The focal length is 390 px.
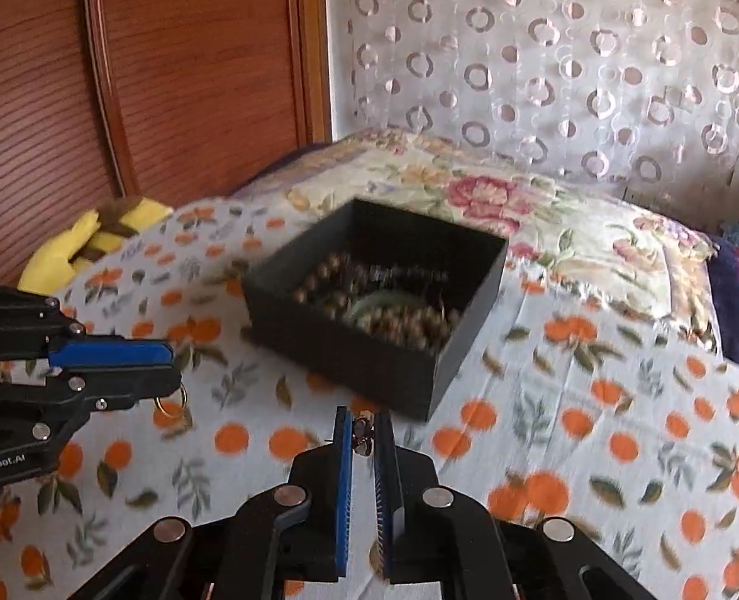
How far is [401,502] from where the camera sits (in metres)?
0.077

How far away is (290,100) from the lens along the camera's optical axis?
1202 millimetres

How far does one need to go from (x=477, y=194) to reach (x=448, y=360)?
985mm

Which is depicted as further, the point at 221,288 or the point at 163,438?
the point at 221,288

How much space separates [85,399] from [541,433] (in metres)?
0.225

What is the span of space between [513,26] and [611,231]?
1258 mm

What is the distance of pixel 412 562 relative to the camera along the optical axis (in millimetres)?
64

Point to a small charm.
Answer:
[363,433]

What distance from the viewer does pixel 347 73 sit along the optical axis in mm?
2024

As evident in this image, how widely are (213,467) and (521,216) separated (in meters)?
0.977

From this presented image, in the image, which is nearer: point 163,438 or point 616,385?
point 163,438

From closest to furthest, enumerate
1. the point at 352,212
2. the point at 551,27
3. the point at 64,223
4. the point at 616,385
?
the point at 616,385 < the point at 352,212 < the point at 64,223 < the point at 551,27

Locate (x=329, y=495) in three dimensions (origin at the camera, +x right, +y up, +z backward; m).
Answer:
(-0.009, -0.043, -0.078)

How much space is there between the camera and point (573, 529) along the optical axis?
6.3cm

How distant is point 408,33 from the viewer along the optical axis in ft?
5.651

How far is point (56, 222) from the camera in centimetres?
66.2

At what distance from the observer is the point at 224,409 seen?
214mm

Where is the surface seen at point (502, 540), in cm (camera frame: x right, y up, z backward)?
(2.8, -4.9, -6.5)
